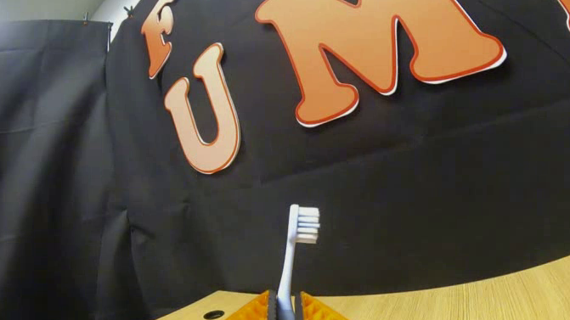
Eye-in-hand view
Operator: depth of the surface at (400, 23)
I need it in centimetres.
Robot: Looks like 33.8 cm.
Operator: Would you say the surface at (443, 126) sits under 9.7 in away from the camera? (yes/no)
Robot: no
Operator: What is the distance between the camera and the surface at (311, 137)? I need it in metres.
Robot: 0.471 m from the camera.
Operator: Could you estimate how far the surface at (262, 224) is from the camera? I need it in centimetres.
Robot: It's about 56.8 cm away.
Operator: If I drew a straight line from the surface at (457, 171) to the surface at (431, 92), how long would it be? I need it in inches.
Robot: I'd say 5.2 in.
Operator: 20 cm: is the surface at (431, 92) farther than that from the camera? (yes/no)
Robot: yes
